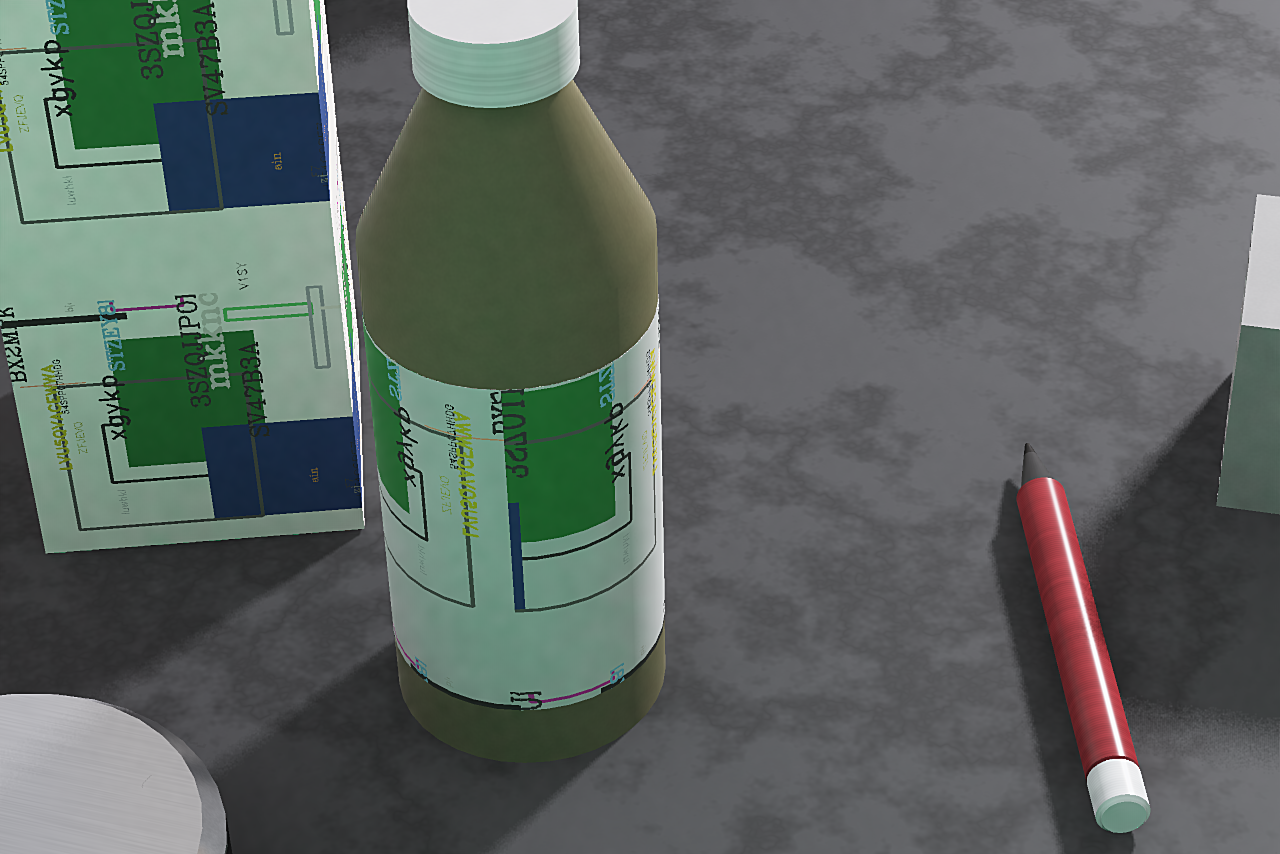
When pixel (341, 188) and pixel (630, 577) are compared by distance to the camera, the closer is pixel (630, 577).
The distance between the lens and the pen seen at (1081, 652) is 589 mm.
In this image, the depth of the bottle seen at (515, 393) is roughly 523 mm.
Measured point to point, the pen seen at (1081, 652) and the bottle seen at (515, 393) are 142 mm apart.
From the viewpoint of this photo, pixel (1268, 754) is 580 mm away.
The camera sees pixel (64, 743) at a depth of 540 mm.
